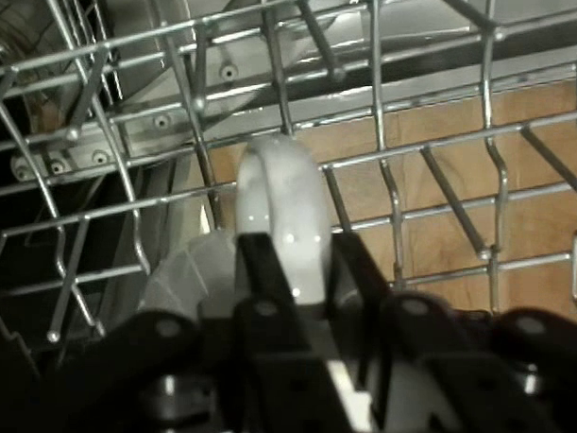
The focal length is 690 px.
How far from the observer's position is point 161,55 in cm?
28.9

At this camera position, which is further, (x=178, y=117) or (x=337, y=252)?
(x=178, y=117)

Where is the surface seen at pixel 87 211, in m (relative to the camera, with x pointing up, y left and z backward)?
(0.003, 0.099, -0.332)

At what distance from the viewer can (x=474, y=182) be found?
1.04 meters

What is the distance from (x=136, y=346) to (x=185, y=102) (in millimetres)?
203

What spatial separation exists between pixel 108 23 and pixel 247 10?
45.0cm

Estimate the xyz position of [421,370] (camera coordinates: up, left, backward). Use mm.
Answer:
(-25, -21, -117)

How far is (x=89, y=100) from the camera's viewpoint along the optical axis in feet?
0.94

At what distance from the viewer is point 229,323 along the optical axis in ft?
0.42

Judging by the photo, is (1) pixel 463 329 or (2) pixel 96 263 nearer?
(1) pixel 463 329

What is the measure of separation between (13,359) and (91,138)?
0.14 metres

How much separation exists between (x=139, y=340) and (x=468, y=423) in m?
0.05

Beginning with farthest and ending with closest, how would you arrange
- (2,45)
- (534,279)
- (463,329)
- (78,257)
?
(534,279) > (2,45) > (78,257) > (463,329)

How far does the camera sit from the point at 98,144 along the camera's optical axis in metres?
0.34

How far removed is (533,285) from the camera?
3.844 ft

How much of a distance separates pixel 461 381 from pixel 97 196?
0.28 metres

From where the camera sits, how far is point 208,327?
133 millimetres

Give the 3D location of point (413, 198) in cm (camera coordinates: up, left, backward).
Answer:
(2.7, -17.6, -104.5)

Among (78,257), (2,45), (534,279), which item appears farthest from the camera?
(534,279)

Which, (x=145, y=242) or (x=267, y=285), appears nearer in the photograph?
(x=267, y=285)

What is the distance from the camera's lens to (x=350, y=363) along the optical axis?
0.16 meters

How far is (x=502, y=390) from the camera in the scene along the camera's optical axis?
0.10 meters
